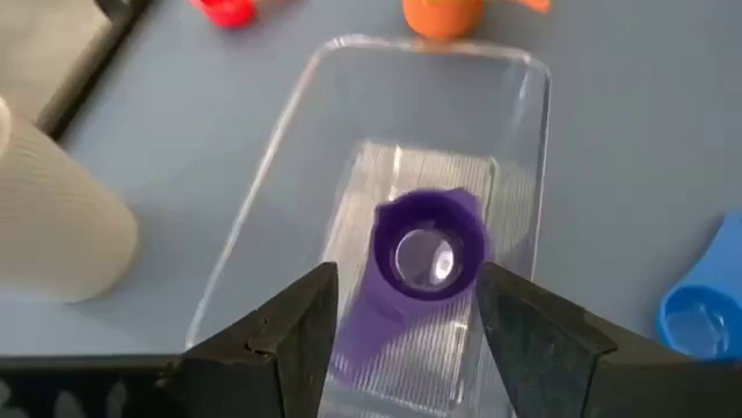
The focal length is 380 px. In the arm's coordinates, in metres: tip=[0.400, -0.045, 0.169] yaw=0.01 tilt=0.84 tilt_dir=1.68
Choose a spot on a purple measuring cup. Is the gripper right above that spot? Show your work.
Purple measuring cup: pixel (428, 251)
Going straight down, the gripper lands at: (417, 355)
Error right in the picture: about 0.012 m
Error up in the picture: about 0.070 m
Picture right, in the arm's axes = (cos(yaw), sin(yaw)) = (cos(0.01), sin(0.01)) = (1.000, 0.010)
Picture up, in the arm's axes = (-sin(yaw), cos(yaw)) = (-0.010, 1.000)
Move = error right * picture right + error up * picture up = 0.012 * (1.000, 0.010) + 0.070 * (-0.010, 1.000) = (0.011, 0.070) m
New position = tip + move = (0.400, -0.045) + (0.011, 0.070) = (0.411, 0.025) m
Distance to move = sqrt(0.011^2 + 0.070^2) = 0.071 m
Lined up (within 0.02 m)? 0.071 >= 0.02, so no
